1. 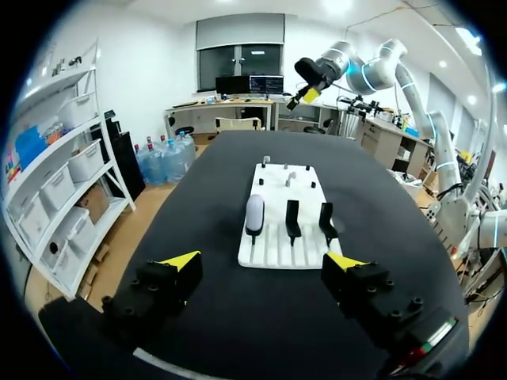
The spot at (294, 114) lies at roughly 2.6 metres from the camera.
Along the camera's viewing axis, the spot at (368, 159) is 0.5 metres out.
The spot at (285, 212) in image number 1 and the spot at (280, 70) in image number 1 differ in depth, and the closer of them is the spot at (285, 212) in image number 1.
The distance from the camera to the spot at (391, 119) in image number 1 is 2.0 metres.
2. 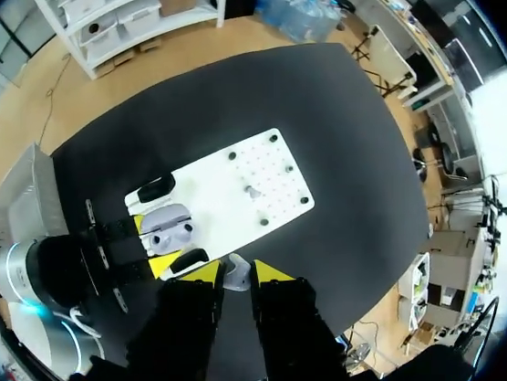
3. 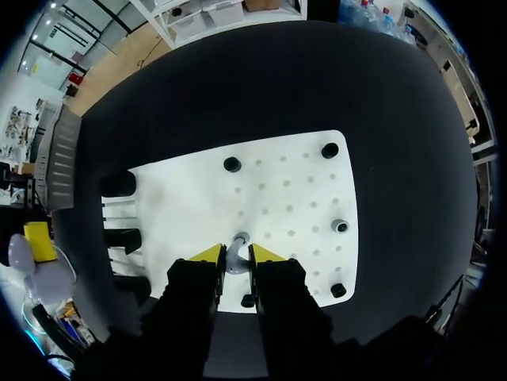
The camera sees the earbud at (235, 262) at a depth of 0.1 metres.
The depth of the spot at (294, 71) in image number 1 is 2.2 metres.
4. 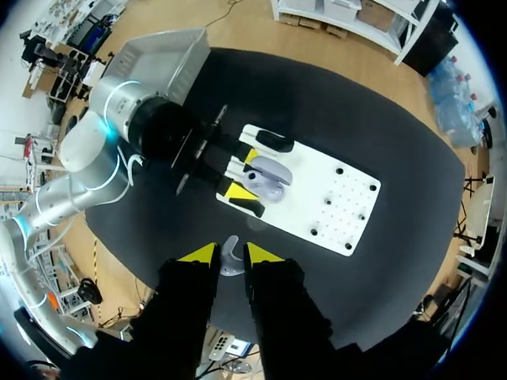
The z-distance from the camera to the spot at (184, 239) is 0.4 metres.
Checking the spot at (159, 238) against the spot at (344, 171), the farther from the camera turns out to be the spot at (159, 238).
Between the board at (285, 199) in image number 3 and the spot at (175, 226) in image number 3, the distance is 0.1 metres.
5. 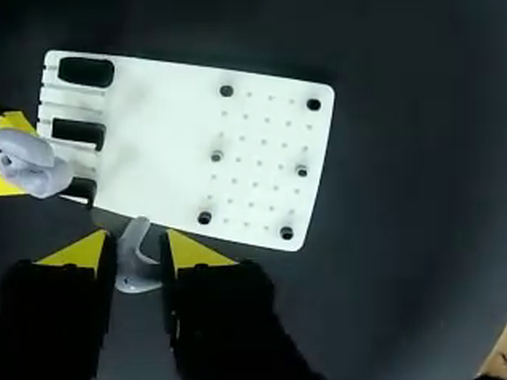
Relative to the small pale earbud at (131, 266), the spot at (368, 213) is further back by 0.2 metres.
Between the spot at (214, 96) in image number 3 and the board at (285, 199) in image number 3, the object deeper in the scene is the spot at (214, 96) in image number 3.
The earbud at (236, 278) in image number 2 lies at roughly 0.1 metres from the camera.
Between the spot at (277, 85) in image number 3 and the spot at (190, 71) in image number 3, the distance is 0.1 metres.
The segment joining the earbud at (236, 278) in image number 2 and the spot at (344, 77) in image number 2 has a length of 0.5 metres.
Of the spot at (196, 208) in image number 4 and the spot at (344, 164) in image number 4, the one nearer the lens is the spot at (344, 164) in image number 4.
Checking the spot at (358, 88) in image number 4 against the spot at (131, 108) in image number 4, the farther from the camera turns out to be the spot at (358, 88) in image number 4.
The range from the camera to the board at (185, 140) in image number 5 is 0.3 metres.
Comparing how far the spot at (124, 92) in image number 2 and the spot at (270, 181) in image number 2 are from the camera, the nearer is the spot at (270, 181) in image number 2.
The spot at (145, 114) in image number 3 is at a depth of 0.2 metres.
